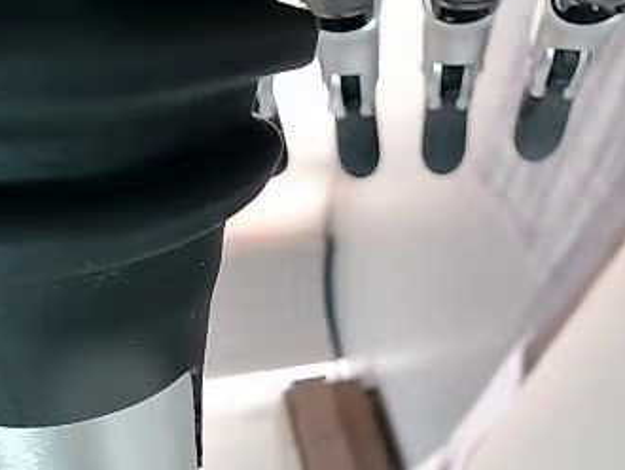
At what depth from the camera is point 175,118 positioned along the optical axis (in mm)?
64

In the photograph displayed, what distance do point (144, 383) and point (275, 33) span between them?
0.04 m

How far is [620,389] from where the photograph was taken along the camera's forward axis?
0.42 metres

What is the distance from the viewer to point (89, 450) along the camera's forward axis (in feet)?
0.26

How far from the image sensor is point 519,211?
1253 millimetres

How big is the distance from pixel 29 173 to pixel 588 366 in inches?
19.28

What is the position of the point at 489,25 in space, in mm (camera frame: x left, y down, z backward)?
(-42, -48, -145)

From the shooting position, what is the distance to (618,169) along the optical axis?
0.97 metres

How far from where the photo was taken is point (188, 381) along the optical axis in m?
0.09

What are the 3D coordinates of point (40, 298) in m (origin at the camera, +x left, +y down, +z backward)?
(0.028, 0.007, -0.064)

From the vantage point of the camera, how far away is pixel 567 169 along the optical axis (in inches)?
43.42

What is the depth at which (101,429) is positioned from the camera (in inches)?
3.03

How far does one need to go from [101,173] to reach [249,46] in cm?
2.0

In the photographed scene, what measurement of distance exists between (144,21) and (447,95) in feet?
0.39

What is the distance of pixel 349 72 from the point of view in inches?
5.80

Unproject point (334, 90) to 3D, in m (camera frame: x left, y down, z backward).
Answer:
(-0.006, -0.035, -0.153)

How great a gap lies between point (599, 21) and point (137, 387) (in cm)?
12.2
